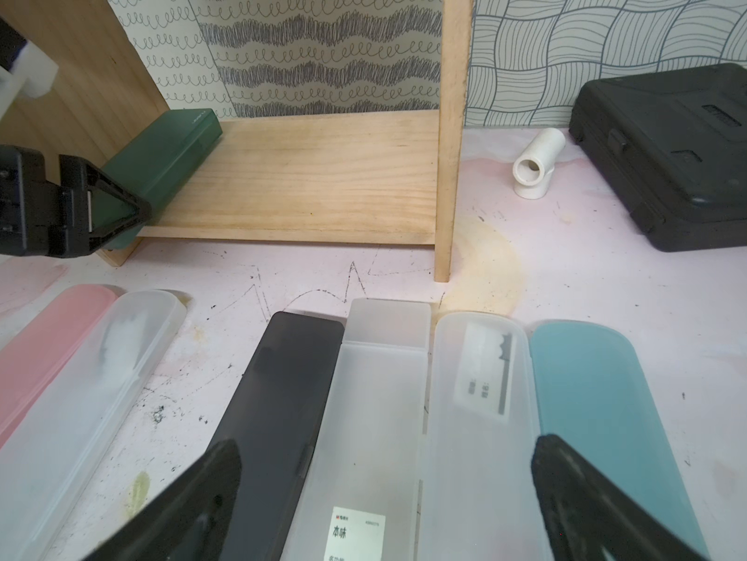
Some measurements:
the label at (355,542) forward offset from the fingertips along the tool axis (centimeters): 3.4
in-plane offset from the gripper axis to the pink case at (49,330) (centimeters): 33.0 left, 9.5 down
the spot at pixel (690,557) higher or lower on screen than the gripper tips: lower
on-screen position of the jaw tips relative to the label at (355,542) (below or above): above
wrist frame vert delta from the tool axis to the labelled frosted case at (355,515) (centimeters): 11.5 down
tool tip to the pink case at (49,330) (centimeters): 39.1
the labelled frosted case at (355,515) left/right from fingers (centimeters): 1.8 left
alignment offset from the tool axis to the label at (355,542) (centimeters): 1.7 left, 12.0 down
